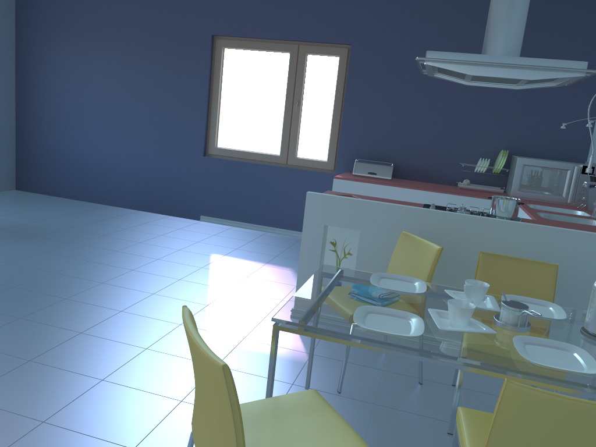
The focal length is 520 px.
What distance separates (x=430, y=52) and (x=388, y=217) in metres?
0.92

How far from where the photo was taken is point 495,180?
4.82 metres

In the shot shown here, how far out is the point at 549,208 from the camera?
162 inches

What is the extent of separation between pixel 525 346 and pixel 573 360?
0.13 metres

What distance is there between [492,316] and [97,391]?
1629 mm

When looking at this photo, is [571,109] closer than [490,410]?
No

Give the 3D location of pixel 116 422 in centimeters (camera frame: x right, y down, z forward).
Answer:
(-70, 77, 199)

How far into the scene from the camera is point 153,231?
5019 mm

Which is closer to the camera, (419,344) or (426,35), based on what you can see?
(419,344)

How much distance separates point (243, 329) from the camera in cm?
298

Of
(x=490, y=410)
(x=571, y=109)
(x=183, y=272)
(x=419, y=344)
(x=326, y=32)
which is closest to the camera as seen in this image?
(x=419, y=344)

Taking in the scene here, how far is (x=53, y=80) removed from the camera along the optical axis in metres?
5.95

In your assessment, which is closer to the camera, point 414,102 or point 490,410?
point 490,410

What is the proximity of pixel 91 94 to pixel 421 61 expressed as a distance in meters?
4.28

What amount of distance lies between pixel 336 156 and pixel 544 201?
1.97 metres

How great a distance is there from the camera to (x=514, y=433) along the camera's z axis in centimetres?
118

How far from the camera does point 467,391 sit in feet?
8.30

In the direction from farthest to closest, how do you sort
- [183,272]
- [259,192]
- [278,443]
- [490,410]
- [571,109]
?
[259,192]
[571,109]
[183,272]
[490,410]
[278,443]

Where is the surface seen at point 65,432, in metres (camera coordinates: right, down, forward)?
(-0.86, 0.77, 1.90)

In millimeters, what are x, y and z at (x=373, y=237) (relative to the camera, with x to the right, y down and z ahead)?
(440, 79, 2990)

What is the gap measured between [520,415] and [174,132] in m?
5.06

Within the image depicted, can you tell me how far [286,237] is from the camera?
538 centimetres

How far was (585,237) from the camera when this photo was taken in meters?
2.68
